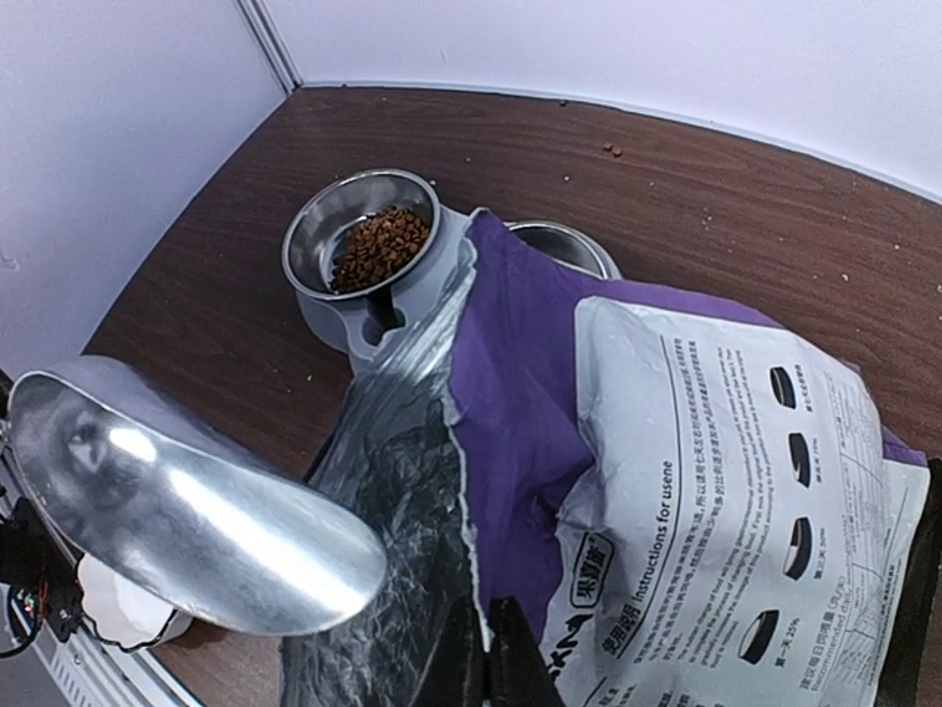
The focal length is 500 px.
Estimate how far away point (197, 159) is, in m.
0.62
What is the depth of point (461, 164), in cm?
50.7
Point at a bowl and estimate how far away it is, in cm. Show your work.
Position in the image: (315, 239)
Endpoints: (284, 268), (438, 200)
Span in the image = √((438 - 284)² + (268 - 200)²) = 168 px
Real span ≈ 14.0 cm
Distance = focal length × real span / span in the image = 500 × 14.0 / 168 = 41.7 cm
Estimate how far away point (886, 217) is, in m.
0.37
